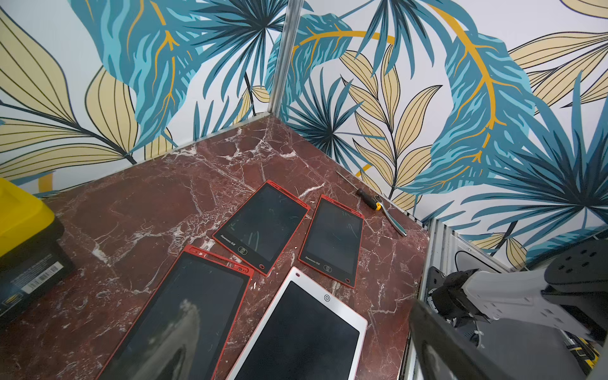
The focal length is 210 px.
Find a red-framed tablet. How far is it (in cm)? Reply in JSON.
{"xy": [174, 341], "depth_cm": 7.6}
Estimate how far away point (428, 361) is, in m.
0.082
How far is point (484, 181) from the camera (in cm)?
61.9
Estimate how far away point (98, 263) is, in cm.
36.3
